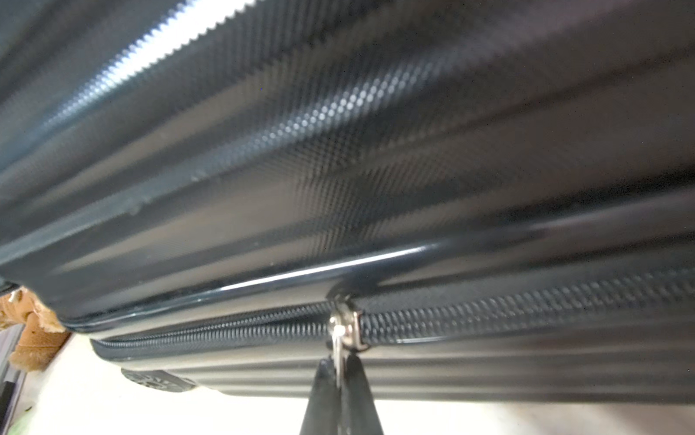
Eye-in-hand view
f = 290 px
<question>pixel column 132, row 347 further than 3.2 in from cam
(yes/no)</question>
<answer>yes</answer>
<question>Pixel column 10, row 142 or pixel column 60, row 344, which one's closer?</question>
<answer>pixel column 10, row 142</answer>
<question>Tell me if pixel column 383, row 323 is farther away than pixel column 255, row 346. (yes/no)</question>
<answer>no</answer>
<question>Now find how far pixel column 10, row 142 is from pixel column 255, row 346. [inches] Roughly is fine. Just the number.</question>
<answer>4</answer>
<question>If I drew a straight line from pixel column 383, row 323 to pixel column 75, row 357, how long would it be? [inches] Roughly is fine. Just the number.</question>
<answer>17</answer>
